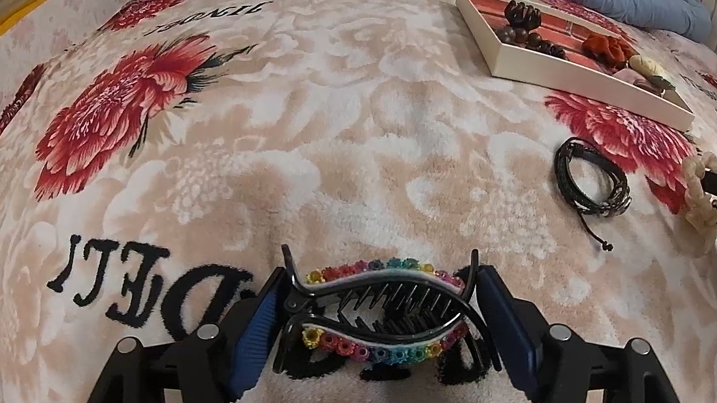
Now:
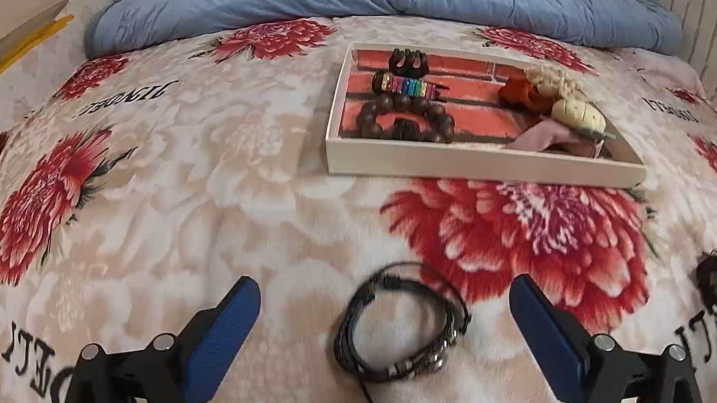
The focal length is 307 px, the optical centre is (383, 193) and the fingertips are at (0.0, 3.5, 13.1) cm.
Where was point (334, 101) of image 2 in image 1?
[477, 22]
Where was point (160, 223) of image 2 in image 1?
[337, 95]
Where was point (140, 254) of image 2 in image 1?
[315, 123]
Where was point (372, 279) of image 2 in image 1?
[565, 145]
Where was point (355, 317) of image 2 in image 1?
[568, 169]
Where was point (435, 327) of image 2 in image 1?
[609, 184]
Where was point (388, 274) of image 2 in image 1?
[576, 143]
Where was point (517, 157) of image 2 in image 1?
[622, 85]
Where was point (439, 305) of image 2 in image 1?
[606, 171]
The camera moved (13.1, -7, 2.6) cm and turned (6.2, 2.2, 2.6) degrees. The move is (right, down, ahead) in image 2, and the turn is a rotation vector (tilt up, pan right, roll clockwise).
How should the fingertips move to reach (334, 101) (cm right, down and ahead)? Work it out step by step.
In image 1: (477, 22)
Lens distortion: too large to triangulate
Depth ≈ 26.5 cm
Right of the camera ≈ -4.4 cm
Down from the camera ≈ -8.3 cm
Offset = (right, down, depth) − fingertips = (-4.4, -8.3, 26.5) − (0.0, 3.5, 13.1) = (-4.4, -11.8, 13.4) cm
Between the fingers? no
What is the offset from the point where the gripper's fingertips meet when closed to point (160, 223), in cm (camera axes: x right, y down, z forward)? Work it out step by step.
In image 1: (337, 95)
Lens distortion: too large to triangulate
Depth ≈ 19.6 cm
Right of the camera ≈ -17.7 cm
Down from the camera ≈ 2.4 cm
Offset = (right, down, depth) − fingertips = (-17.7, 2.4, 19.6) − (0.0, 3.5, 13.1) = (-17.7, -1.1, 6.5) cm
Between the fingers? no
